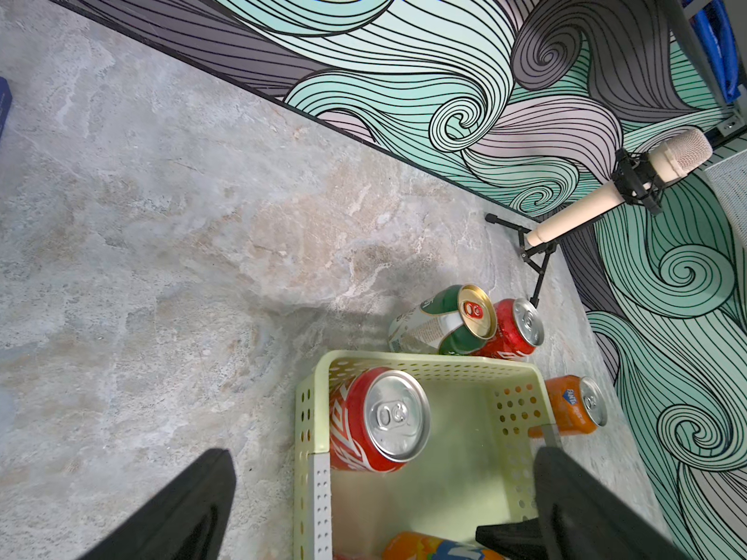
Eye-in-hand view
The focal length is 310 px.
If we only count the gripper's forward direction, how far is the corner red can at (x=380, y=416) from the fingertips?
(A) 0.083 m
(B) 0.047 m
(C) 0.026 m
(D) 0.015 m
A
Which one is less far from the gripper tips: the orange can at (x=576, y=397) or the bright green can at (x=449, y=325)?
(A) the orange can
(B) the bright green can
B
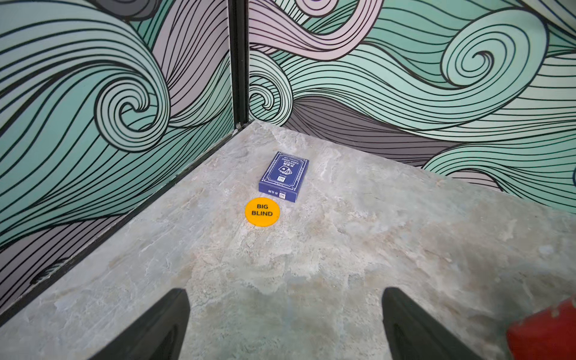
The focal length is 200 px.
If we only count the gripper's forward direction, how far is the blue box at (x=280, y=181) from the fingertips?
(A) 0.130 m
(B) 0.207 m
B
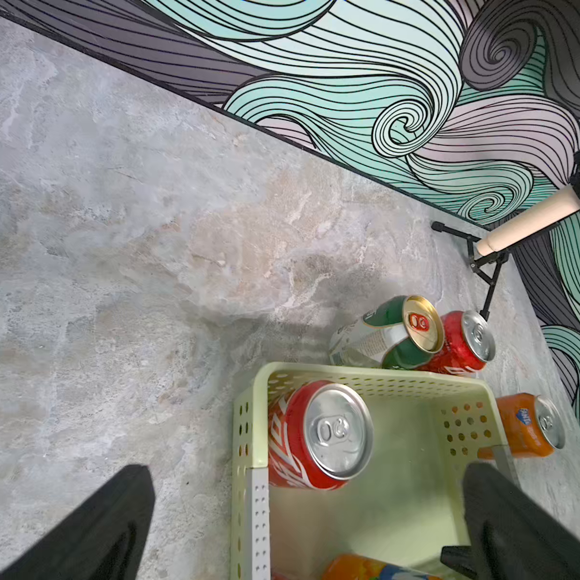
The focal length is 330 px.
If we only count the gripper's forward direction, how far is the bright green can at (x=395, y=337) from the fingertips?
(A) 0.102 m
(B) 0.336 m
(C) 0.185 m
C
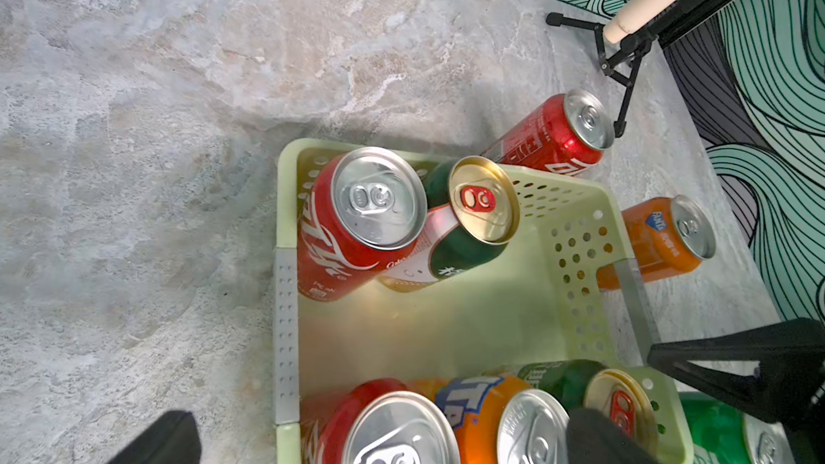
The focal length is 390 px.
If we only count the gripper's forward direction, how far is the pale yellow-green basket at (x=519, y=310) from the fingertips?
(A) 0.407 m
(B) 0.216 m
B
